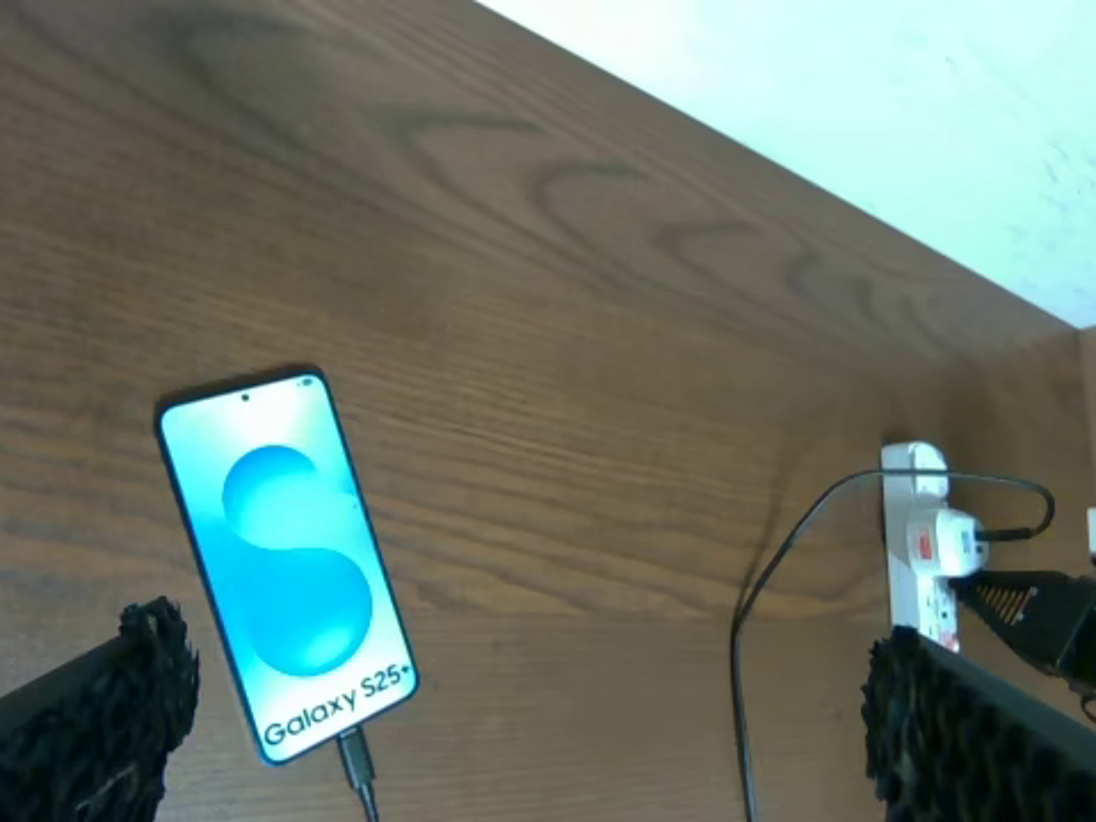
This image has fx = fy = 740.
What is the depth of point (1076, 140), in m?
0.540
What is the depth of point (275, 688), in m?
0.308
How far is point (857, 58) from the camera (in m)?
0.470
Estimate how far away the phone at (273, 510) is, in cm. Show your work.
Real size ≈ 15.9 cm
Edge pixels: (233, 380), (342, 729)
Size in the image = √((342 - 233)² + (729 - 380)²) = 366 px
Depth = focal length × real size / size in the image = 740 × 15.9 / 366 = 32.1 cm
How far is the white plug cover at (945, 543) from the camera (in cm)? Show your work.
Real size ≈ 5.4 cm
Edge pixels: (909, 543), (982, 543)
Size in the image = 982 - 909 = 73 px
Depth = focal length × real size / size in the image = 740 × 5.4 / 73 = 54.7 cm
